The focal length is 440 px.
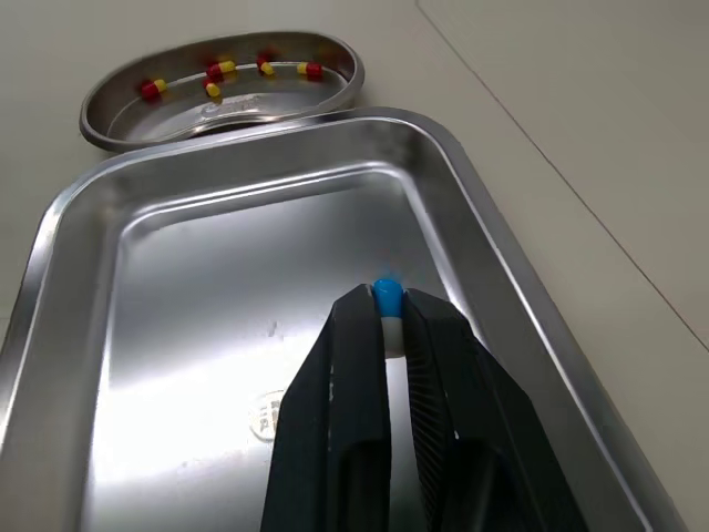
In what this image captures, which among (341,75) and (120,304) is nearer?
(120,304)

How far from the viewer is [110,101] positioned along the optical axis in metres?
0.285

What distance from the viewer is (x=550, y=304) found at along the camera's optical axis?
15.9cm

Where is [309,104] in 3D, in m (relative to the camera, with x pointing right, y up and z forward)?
(-0.031, 0.109, 0.287)

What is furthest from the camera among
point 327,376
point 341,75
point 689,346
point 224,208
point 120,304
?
point 341,75

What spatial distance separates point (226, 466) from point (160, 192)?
15.2cm

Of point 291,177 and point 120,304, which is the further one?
point 291,177

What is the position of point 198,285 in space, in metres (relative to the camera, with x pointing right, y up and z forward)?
(-0.077, -0.008, 0.213)

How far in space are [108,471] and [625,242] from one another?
251mm

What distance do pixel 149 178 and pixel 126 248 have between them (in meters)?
0.039

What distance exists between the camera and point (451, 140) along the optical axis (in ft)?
0.727

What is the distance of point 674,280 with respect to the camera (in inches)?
7.86

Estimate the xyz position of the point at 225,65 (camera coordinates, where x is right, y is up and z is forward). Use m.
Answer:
(-0.093, 0.145, 0.308)

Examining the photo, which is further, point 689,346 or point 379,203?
point 379,203

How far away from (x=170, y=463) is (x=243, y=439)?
28mm

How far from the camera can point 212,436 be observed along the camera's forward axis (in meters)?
0.169

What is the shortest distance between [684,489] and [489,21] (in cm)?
34.5

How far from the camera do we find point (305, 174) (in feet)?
0.809

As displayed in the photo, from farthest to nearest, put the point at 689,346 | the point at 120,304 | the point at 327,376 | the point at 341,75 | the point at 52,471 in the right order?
1. the point at 341,75
2. the point at 120,304
3. the point at 689,346
4. the point at 52,471
5. the point at 327,376

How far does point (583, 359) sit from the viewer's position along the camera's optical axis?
0.146 m

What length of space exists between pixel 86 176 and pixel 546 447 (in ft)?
0.793

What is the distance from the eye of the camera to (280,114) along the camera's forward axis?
11.25 inches

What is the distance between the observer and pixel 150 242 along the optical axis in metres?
0.231
